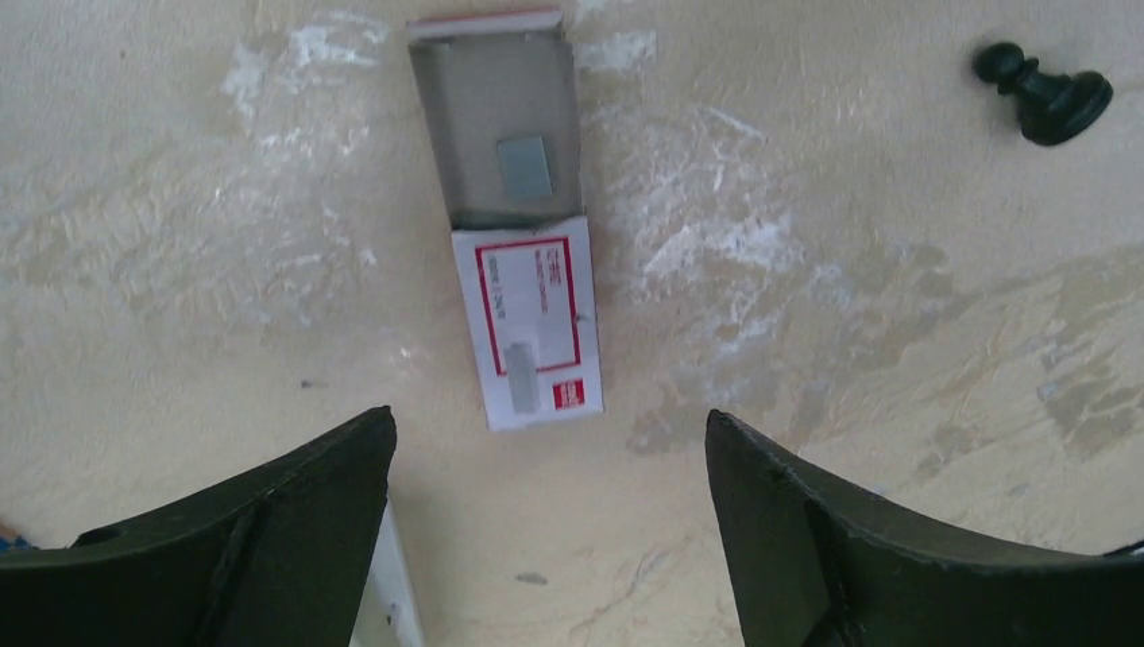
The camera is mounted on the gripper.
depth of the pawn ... 15.8 cm.
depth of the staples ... 15.8 cm.
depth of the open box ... 17.5 cm.
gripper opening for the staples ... 1.3 cm.
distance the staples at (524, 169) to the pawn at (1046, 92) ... 14.5 cm.
